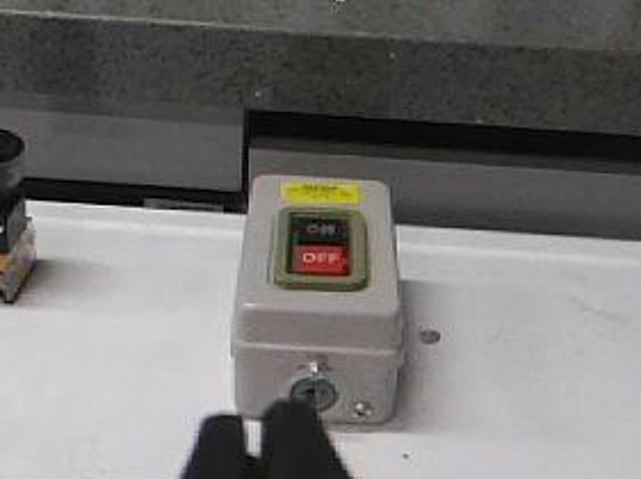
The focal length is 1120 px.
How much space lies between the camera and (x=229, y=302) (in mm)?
469

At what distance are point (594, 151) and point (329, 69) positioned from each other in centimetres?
13.1

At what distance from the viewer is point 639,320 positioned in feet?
1.565

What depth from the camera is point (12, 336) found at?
0.438m

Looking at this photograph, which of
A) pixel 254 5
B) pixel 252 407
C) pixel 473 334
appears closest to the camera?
pixel 252 407

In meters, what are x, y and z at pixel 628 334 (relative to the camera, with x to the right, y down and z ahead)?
(0.124, 0.038, 0.468)

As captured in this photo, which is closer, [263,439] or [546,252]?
[263,439]

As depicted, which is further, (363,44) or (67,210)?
(67,210)

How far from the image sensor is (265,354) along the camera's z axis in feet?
1.263

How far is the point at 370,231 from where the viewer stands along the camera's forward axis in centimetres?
42.4

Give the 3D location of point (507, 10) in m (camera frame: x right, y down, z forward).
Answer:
(0.086, -0.106, 0.524)

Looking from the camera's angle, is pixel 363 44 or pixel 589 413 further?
pixel 363 44

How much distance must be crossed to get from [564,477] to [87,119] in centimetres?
26.9

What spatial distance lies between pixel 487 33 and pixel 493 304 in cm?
11.8

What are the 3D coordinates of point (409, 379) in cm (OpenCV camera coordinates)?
(3.3, 5.3, 43.1)

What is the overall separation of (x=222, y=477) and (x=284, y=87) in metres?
0.407

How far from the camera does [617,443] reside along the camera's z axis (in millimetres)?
407

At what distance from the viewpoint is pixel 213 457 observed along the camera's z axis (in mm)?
100

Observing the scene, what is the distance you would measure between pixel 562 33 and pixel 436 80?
60 millimetres

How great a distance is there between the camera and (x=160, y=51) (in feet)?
1.597

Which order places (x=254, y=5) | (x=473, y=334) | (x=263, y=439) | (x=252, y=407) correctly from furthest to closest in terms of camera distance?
(x=254, y=5) → (x=473, y=334) → (x=252, y=407) → (x=263, y=439)

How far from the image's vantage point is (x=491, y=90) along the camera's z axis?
490 mm

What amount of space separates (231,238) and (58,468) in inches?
6.53
